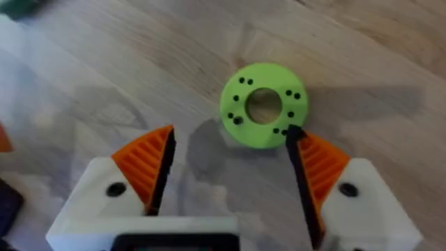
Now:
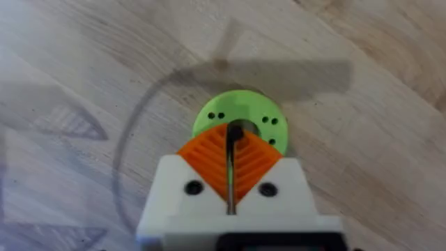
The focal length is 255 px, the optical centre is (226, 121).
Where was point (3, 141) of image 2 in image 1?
[75, 131]
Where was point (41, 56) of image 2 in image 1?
[103, 65]
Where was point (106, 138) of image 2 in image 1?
[147, 127]
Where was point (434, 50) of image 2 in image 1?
out of view
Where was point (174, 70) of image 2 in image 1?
[200, 69]
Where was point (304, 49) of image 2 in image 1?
[313, 43]
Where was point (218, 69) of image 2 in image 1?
[236, 66]
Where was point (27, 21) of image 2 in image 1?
[96, 40]
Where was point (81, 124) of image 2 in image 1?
[129, 116]
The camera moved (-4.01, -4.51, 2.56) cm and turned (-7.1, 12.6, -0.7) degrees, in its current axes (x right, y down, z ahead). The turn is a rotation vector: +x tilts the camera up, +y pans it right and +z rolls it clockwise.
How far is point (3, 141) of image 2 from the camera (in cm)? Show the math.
Same point in image 1: (75, 131)
Lens distortion: small
Corrected for the turn = (75, 131) rotated by (7.1, -12.6, 0.7) degrees = (-14, 96)
Parallax in y = 96 − 141 = -45 px
Pixels from centre = 96 − 121 = -25 px
Depth = (focal length × move down − pixels from centre × move ahead) ÷ parallax = (255 × (-4.51) − (-25) × 2.56) ÷ (-45) = (-1150.05 − (-64)) ÷ (-45) = -1086.05 ÷ (-45) = 24.1 cm
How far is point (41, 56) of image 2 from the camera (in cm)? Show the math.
Same point in image 1: (103, 65)
Lens distortion: small
Corrected for the turn = (103, 65) rotated by (7.1, -12.6, 0.7) degrees = (18, 17)
Parallax in y = 17 − 56 = -39 px
Pixels from centre = 17 − 121 = -104 px
Depth = (focal length × move down − pixels from centre × move ahead) ÷ parallax = (255 × (-4.51) − (-104) × 2.56) ÷ (-39) = (-1150.05 − (-266.24)) ÷ (-39) = -883.81 ÷ (-39) = 22.7 cm
